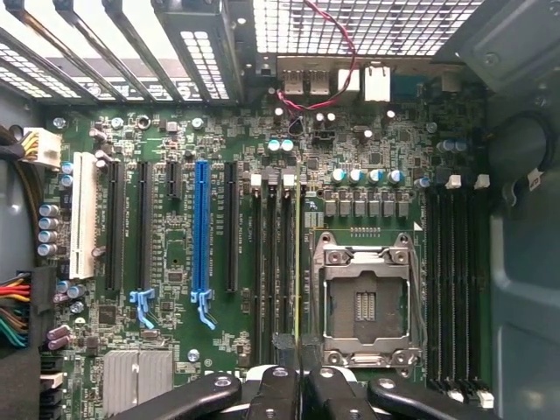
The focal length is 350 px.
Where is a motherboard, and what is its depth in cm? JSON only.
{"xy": [228, 240], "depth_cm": 24.0}
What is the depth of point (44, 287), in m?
0.23
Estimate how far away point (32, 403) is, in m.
0.21
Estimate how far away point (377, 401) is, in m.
0.10
